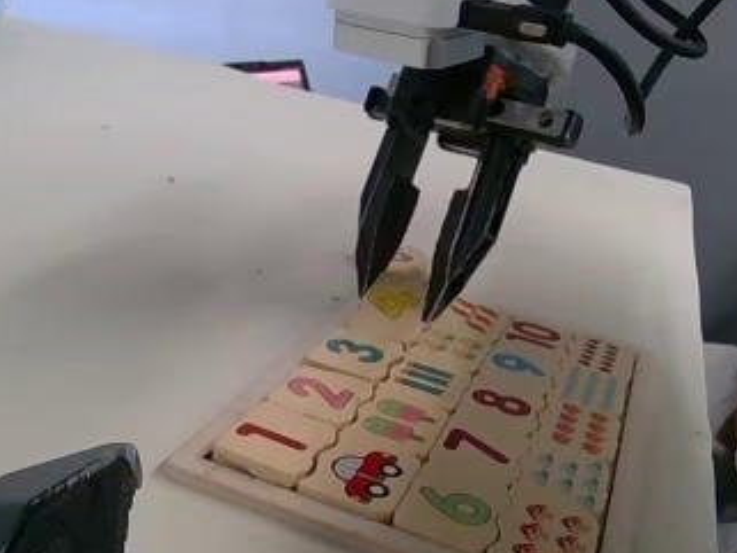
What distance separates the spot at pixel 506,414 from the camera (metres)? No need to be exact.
Approx. 0.31 metres.
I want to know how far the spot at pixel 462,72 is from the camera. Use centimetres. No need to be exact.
Approx. 35 centimetres.
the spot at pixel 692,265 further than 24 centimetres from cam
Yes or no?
Yes.
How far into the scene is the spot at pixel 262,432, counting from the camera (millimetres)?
Approx. 273 millimetres.
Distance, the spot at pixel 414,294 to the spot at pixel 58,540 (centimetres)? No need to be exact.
Approx. 33 centimetres.
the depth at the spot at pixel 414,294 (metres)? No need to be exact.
Approx. 0.41 metres.
